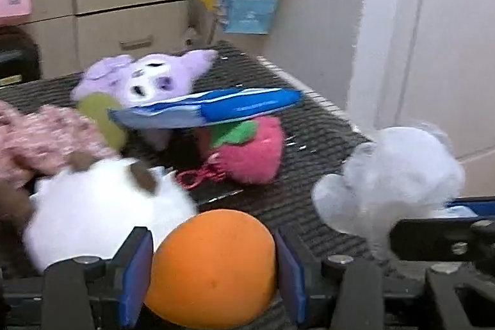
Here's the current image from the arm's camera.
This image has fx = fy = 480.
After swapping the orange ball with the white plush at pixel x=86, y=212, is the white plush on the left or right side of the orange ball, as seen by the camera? right
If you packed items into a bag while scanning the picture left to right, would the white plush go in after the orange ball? no
